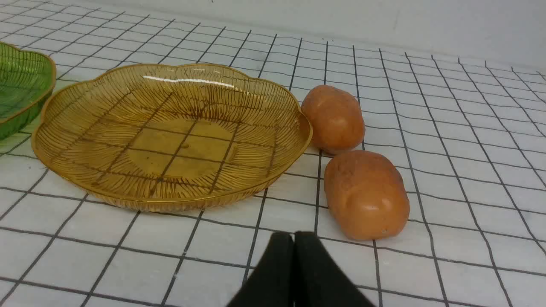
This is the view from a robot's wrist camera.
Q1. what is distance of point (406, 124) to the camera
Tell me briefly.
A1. From the viewpoint of this photo, point (406, 124) is 0.493 m away.

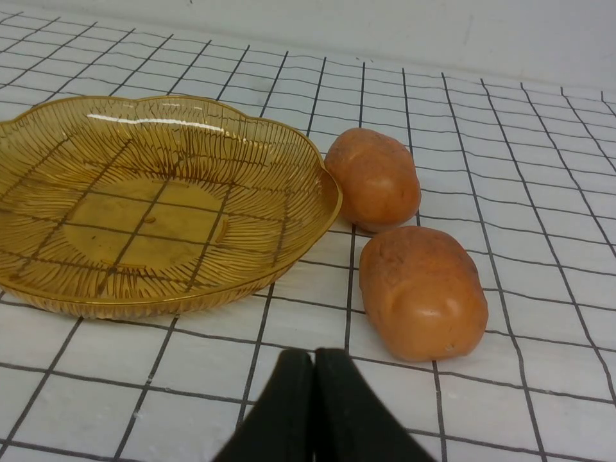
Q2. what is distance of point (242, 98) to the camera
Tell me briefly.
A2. From the viewpoint of this photo, point (242, 98) is 0.604 m away.

